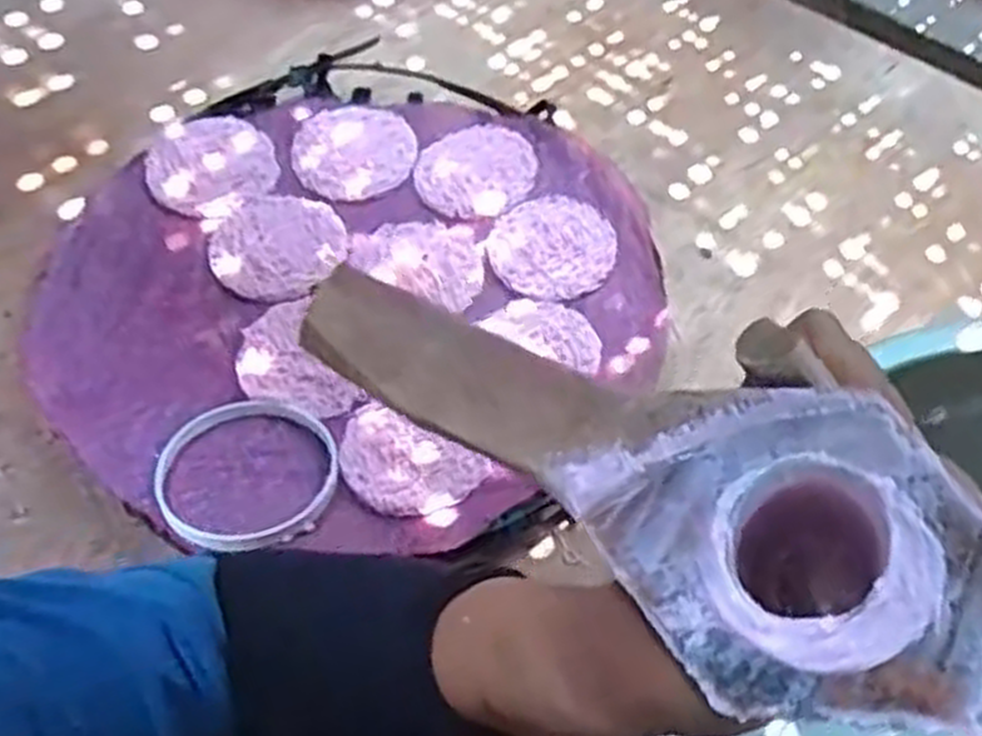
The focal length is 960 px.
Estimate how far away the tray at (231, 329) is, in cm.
59.6
